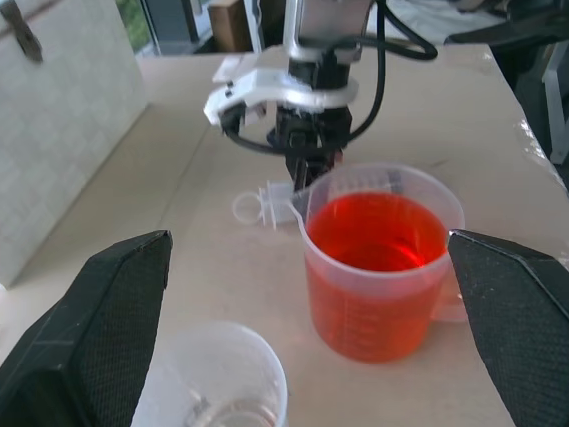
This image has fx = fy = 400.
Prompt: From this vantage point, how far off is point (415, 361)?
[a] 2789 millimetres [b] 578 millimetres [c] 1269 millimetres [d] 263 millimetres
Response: d

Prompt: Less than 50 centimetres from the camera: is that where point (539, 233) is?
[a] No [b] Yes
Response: b

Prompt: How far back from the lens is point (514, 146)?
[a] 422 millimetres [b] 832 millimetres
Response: a

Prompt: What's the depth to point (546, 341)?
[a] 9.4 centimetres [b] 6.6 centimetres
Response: b

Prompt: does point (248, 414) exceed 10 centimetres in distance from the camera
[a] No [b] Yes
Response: b

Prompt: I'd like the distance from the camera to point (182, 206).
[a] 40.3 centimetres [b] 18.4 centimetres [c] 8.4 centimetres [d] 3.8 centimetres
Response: a

